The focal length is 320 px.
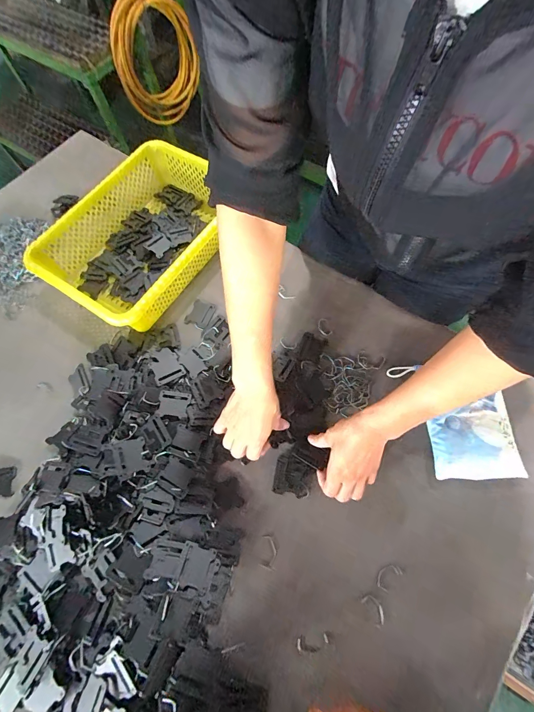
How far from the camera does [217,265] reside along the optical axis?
0.625 m

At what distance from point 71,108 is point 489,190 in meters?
2.376

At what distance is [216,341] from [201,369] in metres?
0.057

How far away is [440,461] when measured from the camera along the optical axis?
0.453 meters

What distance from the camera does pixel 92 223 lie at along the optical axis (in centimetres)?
62.7

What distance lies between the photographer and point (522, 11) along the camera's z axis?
13.2 cm

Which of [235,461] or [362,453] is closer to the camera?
[362,453]

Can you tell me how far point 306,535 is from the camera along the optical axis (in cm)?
44.6

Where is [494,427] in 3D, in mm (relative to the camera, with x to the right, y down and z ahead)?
(323, 101, 454)

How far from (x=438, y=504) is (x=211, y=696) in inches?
14.37

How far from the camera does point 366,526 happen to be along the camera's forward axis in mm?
446

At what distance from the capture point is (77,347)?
57.6cm

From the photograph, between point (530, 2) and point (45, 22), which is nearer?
point (530, 2)

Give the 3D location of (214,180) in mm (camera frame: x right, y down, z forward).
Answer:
(-51, -169, 308)

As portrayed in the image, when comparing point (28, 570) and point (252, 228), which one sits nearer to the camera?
point (252, 228)

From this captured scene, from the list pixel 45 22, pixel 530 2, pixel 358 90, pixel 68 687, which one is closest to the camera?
pixel 530 2

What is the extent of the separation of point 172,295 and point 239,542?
41.5 centimetres

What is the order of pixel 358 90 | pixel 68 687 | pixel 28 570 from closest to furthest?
pixel 358 90, pixel 68 687, pixel 28 570

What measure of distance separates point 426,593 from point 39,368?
0.683 meters

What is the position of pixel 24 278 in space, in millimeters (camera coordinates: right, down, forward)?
(-488, -155, 645)

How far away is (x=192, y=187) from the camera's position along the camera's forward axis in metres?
0.686

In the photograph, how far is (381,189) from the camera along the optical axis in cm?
21.7

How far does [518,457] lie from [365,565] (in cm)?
25.6
